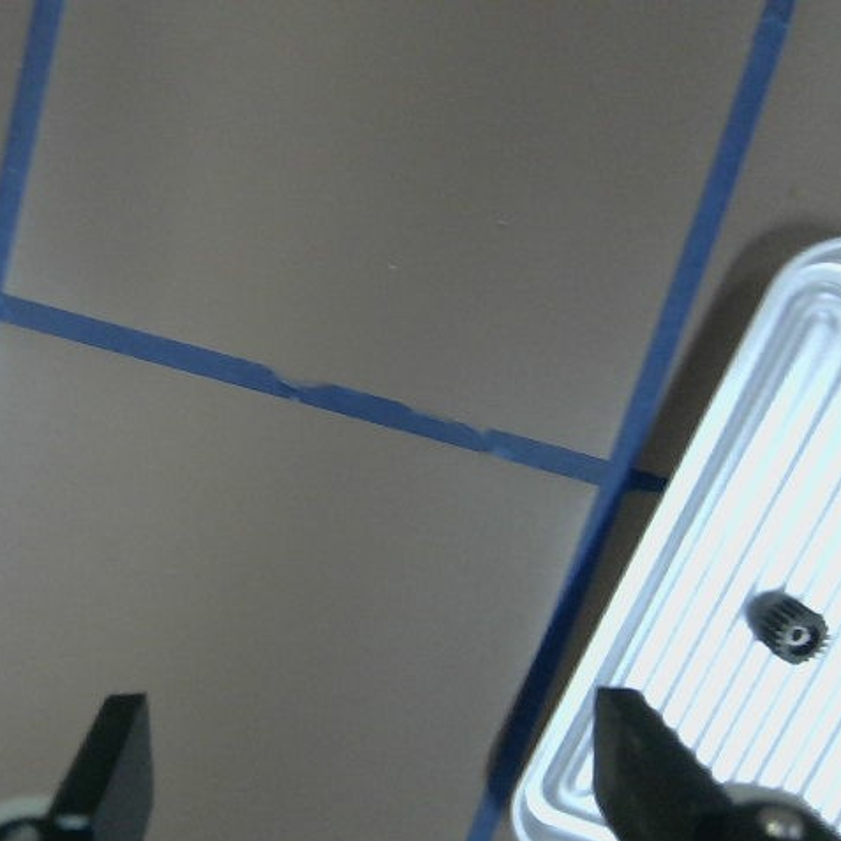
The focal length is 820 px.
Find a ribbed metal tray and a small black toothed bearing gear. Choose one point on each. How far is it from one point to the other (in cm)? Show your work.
Ribbed metal tray: at (764, 506), depth: about 30.3 cm
Small black toothed bearing gear: at (794, 633), depth: about 30.7 cm
Offset across the image: about 5.0 cm
Depth offset = 30.7 - 30.3 = 0.4 cm
Straight-line distance = sqrt(offset across the image^2 + depth offset^2) = sqrt(5.0^2 + 0.4^2) = 5.0 cm
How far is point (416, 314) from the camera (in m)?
0.29
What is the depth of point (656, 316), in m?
0.29
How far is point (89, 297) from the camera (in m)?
0.29
